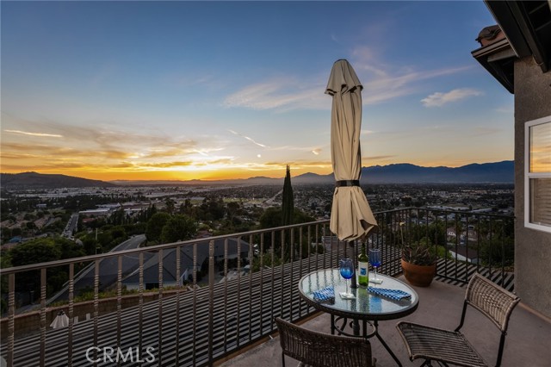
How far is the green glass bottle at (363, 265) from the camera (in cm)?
217.2
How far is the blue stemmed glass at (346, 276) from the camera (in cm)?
205.8
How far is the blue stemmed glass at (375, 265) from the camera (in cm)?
232.0
